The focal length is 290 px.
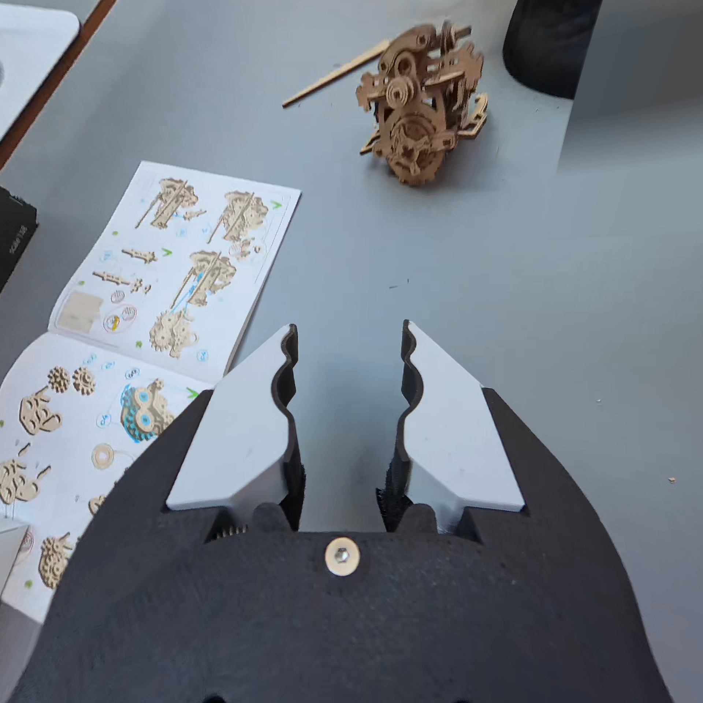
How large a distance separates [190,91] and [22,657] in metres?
0.408

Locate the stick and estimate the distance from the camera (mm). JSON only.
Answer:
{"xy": [334, 76], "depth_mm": 241}

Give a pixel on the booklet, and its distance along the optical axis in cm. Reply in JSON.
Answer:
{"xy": [171, 274], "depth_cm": 21.1}

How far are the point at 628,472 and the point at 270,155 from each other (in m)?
0.310

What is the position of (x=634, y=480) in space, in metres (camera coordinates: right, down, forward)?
(0.145, 0.066, 0.152)

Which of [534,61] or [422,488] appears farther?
[534,61]

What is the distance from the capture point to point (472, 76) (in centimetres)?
16.0

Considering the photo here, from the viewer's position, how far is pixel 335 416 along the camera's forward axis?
0.176 meters

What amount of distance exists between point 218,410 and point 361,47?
0.325 metres

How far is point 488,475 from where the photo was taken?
0.219 ft

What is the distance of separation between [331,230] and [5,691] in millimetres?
322

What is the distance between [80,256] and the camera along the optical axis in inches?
8.86

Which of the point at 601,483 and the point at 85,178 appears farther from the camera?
the point at 85,178

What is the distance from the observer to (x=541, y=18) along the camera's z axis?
0.698ft

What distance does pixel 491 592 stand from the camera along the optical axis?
46mm

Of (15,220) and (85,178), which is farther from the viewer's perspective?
(85,178)

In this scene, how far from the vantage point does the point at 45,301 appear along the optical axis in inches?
8.58

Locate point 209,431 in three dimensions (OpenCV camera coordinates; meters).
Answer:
(-0.037, 0.021, 0.078)

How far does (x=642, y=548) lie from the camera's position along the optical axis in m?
0.144
